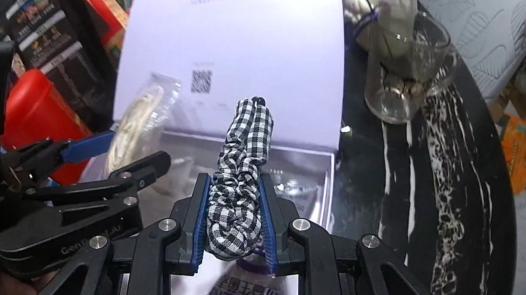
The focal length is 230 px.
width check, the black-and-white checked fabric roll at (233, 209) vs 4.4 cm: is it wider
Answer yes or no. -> No
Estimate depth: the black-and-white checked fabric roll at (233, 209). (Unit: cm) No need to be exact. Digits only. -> 10
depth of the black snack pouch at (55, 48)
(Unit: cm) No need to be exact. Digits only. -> 22
